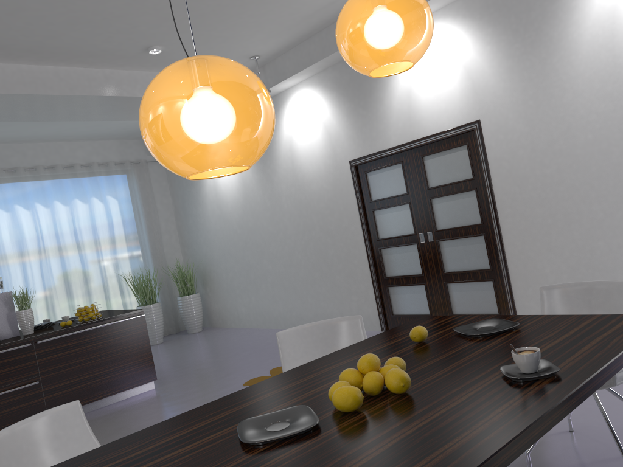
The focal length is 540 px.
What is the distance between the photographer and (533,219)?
15.8 feet

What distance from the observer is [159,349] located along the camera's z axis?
8107 mm

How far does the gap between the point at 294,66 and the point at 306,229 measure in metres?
2.07

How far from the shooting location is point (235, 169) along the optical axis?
1550 millimetres

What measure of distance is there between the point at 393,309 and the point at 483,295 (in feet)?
3.95

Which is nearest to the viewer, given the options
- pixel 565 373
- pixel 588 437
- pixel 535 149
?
pixel 565 373

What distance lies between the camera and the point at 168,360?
7.15m

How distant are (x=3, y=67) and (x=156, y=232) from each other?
4529mm

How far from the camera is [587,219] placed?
448 centimetres

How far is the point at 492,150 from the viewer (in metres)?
5.02

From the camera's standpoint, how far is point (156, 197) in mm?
9675

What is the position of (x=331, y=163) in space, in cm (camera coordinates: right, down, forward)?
(25, -86, 662)

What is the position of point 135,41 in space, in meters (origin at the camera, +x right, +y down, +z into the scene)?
(-1.74, -1.90, 5.34)

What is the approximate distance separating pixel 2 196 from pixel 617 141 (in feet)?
26.0

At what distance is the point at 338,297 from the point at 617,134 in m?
3.72

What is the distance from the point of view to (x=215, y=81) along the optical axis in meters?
1.29

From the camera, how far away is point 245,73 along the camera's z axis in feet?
4.44

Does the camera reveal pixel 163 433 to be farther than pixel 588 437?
No

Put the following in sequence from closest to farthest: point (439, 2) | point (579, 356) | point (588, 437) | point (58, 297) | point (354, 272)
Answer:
1. point (579, 356)
2. point (588, 437)
3. point (439, 2)
4. point (354, 272)
5. point (58, 297)

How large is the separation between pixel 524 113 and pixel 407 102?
130 centimetres

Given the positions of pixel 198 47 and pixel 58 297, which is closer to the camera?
pixel 198 47

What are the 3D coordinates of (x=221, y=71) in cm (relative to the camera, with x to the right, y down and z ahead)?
(-22, -39, 131)
